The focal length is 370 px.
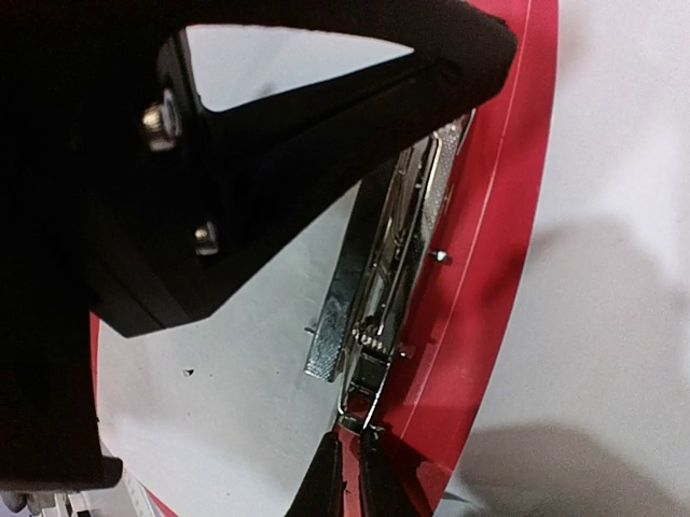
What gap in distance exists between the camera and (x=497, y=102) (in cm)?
7.7

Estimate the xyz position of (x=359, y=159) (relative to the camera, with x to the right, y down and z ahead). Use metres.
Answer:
(0.002, -0.019, 0.069)

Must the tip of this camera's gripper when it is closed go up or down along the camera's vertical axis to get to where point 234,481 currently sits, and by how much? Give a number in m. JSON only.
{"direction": "down", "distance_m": 0.036}

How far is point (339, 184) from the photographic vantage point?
7.1 cm

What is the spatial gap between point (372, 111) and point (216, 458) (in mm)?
142

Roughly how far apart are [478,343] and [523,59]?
2.71 inches

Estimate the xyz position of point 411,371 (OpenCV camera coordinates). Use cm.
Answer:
(1.6, 2.8, 8.6)

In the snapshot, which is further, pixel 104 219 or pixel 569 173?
pixel 569 173

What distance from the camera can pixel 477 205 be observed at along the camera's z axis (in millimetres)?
78

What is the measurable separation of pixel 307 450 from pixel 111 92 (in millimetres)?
105

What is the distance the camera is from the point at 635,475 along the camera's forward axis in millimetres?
50

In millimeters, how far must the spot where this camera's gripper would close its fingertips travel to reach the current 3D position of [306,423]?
17

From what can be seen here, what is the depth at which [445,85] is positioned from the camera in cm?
6.3

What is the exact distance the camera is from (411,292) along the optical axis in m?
0.085

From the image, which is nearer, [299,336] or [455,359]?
[455,359]

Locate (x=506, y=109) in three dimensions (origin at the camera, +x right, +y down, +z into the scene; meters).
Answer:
(0.037, -0.034, 0.075)

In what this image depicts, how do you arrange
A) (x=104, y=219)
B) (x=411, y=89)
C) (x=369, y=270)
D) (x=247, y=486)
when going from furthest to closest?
(x=247, y=486)
(x=369, y=270)
(x=411, y=89)
(x=104, y=219)

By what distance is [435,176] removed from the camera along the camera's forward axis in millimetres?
84

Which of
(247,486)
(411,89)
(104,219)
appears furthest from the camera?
(247,486)

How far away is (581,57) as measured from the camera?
0.213ft

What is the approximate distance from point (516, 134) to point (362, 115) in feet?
0.117

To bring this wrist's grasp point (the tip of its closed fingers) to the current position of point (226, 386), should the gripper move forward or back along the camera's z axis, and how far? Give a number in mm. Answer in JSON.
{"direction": "forward", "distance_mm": 36}

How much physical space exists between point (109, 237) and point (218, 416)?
4.36 inches

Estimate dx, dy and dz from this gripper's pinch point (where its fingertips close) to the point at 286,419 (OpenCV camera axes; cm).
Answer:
(-2.0, -0.1, 1.5)

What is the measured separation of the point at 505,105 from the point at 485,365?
2.34 inches

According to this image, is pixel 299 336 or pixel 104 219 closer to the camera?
pixel 104 219

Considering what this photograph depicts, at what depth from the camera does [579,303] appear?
0.203 feet
